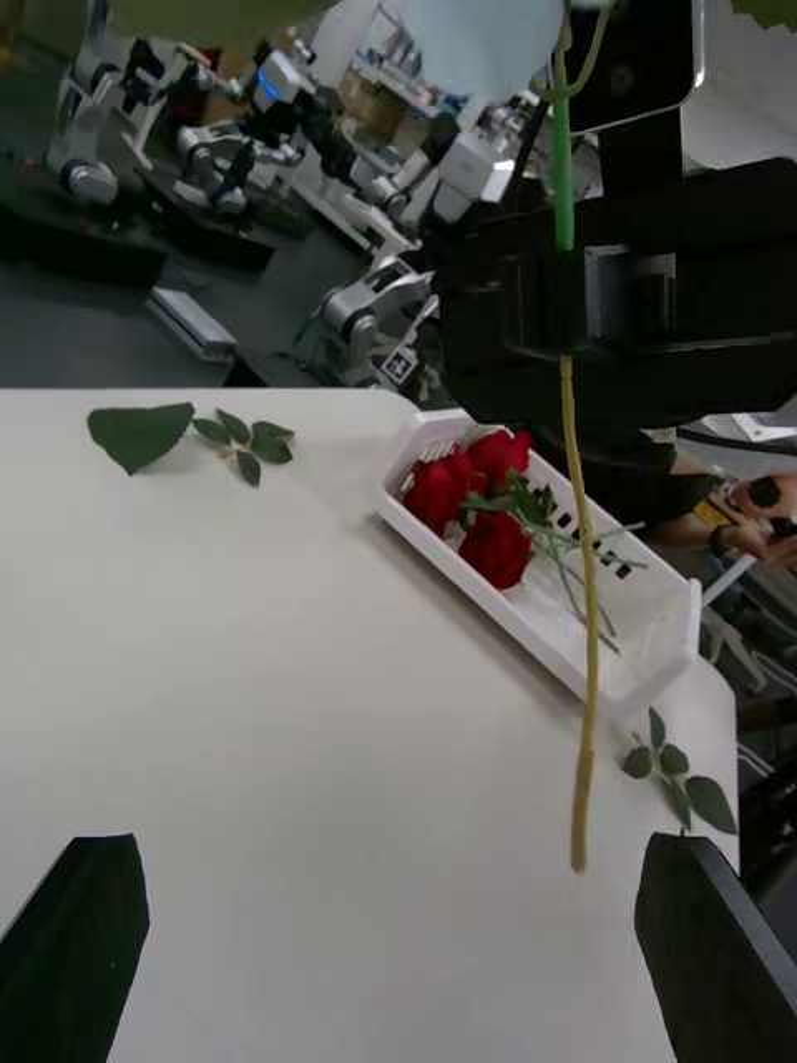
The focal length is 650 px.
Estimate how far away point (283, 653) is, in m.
0.475
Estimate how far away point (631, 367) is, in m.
0.190
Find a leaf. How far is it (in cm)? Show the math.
Location: (133, 440)
Edges: (94, 443), (182, 437)
Span in the image = sqrt((182 - 94)^2 + (443 - 437)^2) = 88 px
Physical span ≈ 7.1 cm
Depth = focal length * physical span / span in the image = 650 * 7.1 / 88 = 52.4 cm
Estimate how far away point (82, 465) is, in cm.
50.7
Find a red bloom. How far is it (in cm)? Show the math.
Location: (493, 455)
Edges: (490, 435), (514, 469)
Span in the image = sqrt((514 - 490)^2 + (469 - 435)^2) = 42 px
Physical span ≈ 5.3 cm
Depth = focal length * physical span / span in the image = 650 * 5.3 / 42 = 82.0 cm
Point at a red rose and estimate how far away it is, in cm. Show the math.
Location: (502, 552)
Edges: (473, 525), (524, 570)
Span in the image = sqrt((524 - 473)^2 + (570 - 525)^2) = 68 px
Physical span ≈ 7.6 cm
Depth = focal length * physical span / span in the image = 650 * 7.6 / 68 = 72.6 cm
